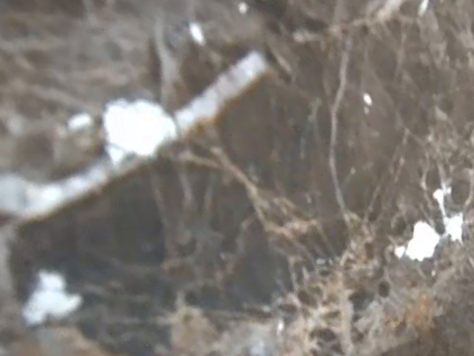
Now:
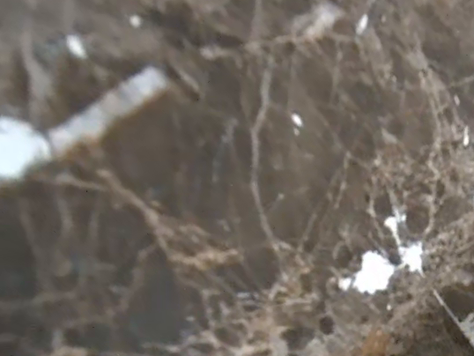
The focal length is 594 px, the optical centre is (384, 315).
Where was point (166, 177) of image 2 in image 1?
[264, 154]
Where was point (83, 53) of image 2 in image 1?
[202, 39]
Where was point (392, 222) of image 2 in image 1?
[439, 194]
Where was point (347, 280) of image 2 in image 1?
[401, 248]
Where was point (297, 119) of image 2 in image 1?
[367, 98]
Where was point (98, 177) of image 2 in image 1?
[212, 154]
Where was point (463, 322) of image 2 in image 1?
out of view
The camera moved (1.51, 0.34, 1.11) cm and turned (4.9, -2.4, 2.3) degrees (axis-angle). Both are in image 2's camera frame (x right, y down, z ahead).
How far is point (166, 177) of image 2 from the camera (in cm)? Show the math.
Same point in image 1: (264, 154)
Lens distortion: small, but non-square pixels can throw off triangulation
Estimated depth ≈ 8.4 cm
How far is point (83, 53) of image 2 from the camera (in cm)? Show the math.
Same point in image 1: (202, 39)
Lens distortion: small, but non-square pixels can throw off triangulation
Estimated depth ≈ 7.5 cm
